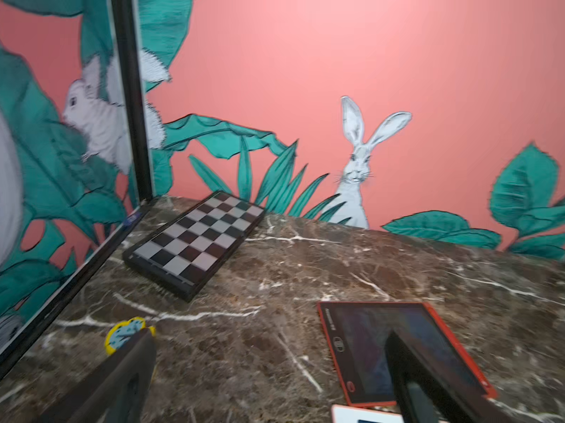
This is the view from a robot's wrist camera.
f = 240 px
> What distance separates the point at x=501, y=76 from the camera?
The range from the camera to the point at x=501, y=76 is 477mm.
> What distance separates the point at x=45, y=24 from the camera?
The range from the camera to the point at x=45, y=24 is 299mm.
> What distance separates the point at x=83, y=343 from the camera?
The range from the camera to the point at x=83, y=343 is 291mm.
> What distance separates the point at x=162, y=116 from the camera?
The range from the camera to the point at x=162, y=116 is 523mm.
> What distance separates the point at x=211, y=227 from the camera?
The range from the camera to the point at x=211, y=227 is 477mm.
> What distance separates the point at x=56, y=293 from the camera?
The range from the camera to the point at x=56, y=293 is 376mm.
